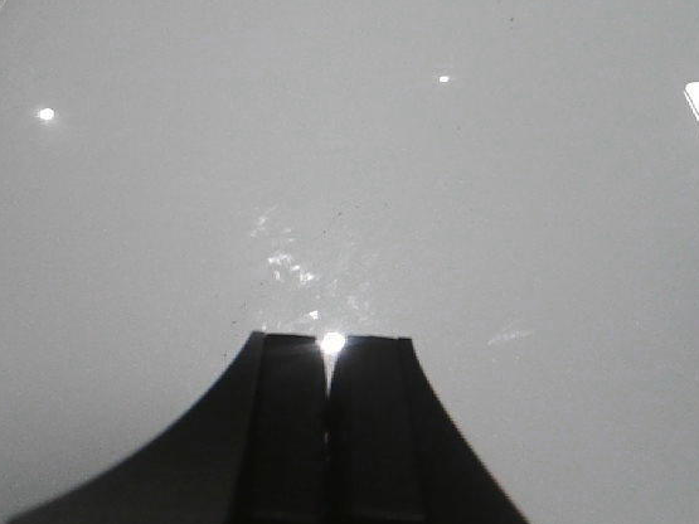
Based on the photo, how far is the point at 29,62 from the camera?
525mm

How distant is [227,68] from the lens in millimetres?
502

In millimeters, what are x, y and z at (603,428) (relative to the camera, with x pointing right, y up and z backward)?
(120, -79, -301)

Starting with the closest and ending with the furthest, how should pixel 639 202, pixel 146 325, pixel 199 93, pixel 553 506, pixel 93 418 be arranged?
pixel 553 506, pixel 93 418, pixel 146 325, pixel 639 202, pixel 199 93

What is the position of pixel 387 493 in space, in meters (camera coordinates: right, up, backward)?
(0.005, -0.028, -0.076)

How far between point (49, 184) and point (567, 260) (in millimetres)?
346

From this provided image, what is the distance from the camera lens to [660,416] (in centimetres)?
30.3

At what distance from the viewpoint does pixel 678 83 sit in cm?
45.6

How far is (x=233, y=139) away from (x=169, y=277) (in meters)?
0.127

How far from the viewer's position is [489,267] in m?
0.362

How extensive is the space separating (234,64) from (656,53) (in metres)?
0.331

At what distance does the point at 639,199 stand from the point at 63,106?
0.424m

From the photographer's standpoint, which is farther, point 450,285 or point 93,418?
point 450,285

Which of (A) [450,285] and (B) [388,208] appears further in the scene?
(B) [388,208]

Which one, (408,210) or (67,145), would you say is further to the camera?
(67,145)

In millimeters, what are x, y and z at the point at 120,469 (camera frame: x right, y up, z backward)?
(-27, -25, -74)

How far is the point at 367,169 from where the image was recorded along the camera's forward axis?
1.375 feet

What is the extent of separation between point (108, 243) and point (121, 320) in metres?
0.063

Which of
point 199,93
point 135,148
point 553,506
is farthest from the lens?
point 199,93

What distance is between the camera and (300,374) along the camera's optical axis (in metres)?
0.103

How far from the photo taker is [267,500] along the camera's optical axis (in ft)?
0.247

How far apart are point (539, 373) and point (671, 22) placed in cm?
35.2

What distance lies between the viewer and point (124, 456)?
0.304 meters
